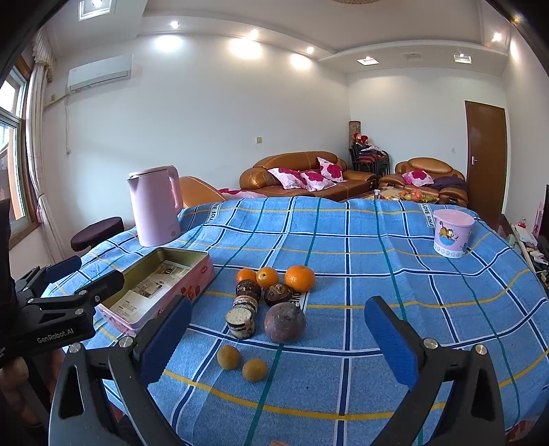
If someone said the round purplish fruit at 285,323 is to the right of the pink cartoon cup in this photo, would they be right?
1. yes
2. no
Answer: 2
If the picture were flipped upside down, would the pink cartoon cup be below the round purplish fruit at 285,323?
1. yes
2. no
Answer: 1
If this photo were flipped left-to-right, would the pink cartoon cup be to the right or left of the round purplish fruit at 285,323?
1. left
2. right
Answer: 1
